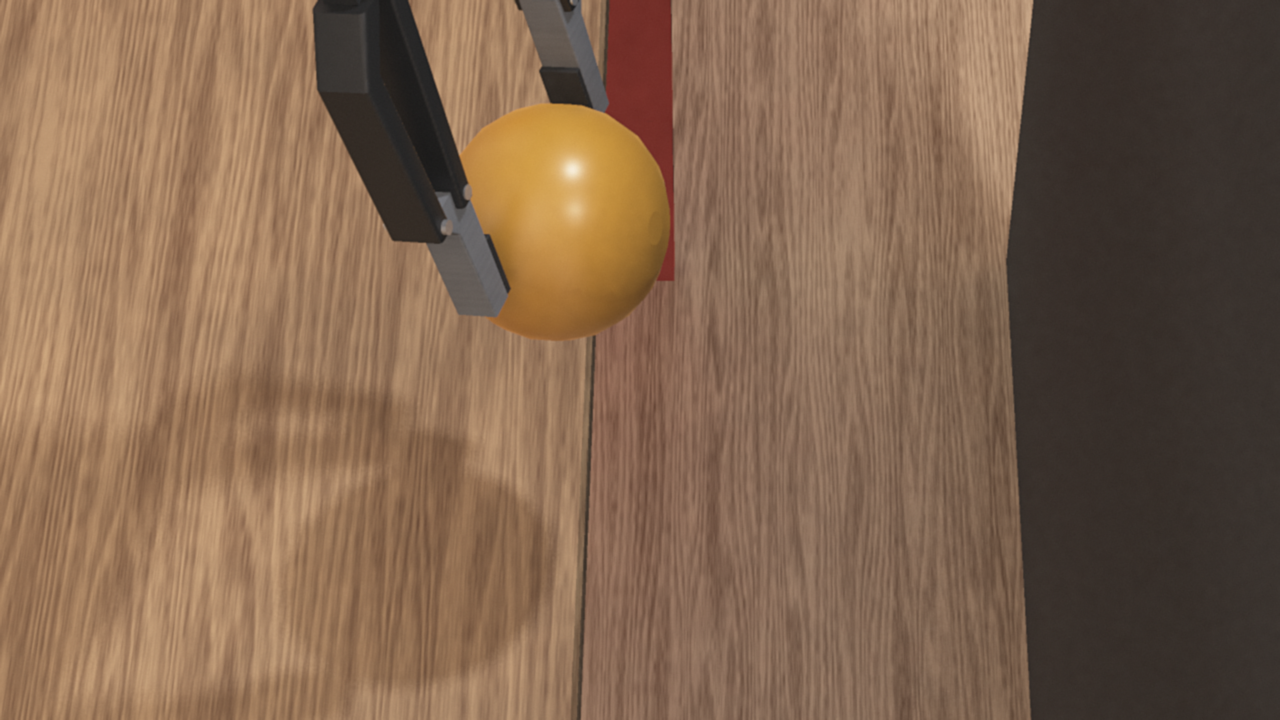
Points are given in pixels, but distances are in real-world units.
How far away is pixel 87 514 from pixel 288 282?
0.12 metres

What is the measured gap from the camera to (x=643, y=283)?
1.06 m

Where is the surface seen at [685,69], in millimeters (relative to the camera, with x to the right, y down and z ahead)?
(32, -204, 2431)

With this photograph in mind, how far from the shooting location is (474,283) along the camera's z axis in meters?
1.03

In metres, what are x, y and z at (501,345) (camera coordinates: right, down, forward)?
(-0.049, -0.005, 1.231)

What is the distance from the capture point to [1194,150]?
1.37 m

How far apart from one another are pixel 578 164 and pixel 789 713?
3.607 ft

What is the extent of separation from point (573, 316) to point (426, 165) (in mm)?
79

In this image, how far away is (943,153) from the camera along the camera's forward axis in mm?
2378

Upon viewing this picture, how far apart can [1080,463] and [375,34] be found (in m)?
0.92

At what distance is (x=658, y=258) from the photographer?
106.6cm

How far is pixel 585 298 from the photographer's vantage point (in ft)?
3.44

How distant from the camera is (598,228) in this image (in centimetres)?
104.0

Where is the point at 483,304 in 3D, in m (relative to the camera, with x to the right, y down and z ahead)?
(-0.047, -0.017, 1.035)

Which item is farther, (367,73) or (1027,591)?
(1027,591)

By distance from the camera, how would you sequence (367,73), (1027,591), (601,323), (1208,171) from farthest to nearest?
1. (1027,591)
2. (1208,171)
3. (601,323)
4. (367,73)

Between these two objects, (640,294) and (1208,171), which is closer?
(640,294)

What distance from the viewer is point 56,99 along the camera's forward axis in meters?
1.31

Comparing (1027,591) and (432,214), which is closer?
(432,214)

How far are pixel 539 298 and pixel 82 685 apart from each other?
22.3 centimetres

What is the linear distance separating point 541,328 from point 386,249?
0.700ft

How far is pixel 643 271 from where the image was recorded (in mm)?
1058

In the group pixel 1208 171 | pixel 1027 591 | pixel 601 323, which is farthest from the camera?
pixel 1027 591
